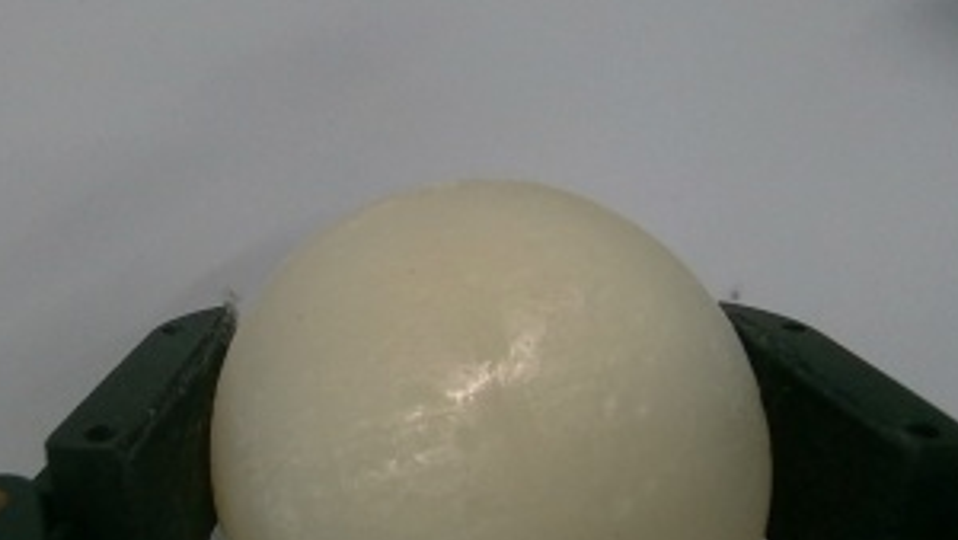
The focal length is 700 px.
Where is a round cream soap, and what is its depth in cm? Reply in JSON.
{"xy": [493, 436], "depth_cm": 6.8}
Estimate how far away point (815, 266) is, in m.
0.130
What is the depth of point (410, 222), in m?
0.082
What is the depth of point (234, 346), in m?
0.082
